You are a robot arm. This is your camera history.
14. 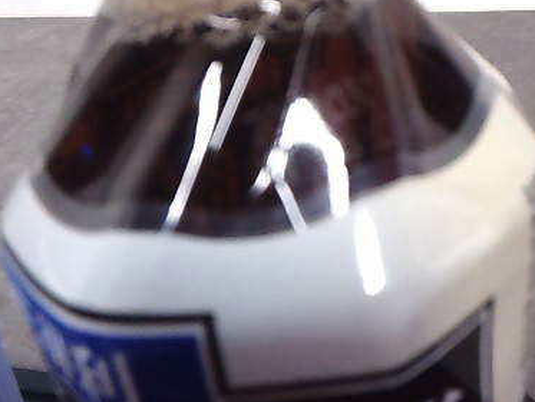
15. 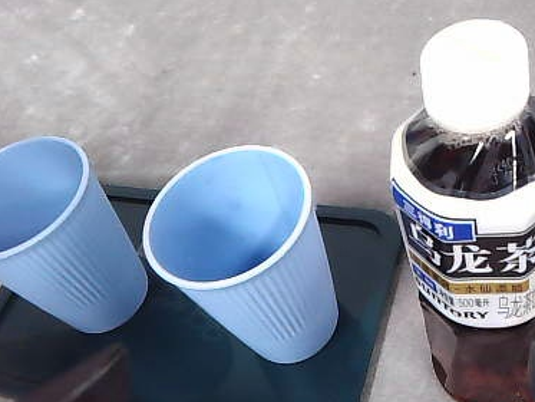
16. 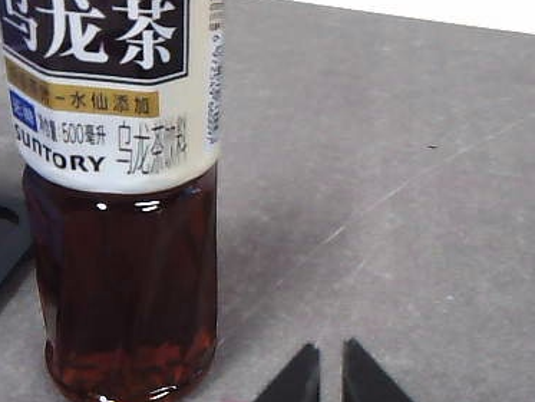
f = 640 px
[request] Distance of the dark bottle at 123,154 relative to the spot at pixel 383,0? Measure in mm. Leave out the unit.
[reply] 542
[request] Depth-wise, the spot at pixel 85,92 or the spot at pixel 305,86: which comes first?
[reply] spot at pixel 85,92
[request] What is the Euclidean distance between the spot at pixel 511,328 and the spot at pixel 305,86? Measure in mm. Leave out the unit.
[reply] 271
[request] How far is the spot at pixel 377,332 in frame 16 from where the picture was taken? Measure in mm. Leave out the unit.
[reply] 290
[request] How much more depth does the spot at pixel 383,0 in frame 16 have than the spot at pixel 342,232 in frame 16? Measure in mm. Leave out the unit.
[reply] 313
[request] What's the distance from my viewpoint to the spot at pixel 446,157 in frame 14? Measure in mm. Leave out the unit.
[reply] 59
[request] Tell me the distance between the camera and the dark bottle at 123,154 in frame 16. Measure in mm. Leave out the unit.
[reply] 184
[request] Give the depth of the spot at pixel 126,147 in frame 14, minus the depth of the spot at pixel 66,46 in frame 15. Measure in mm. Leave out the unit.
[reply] -574
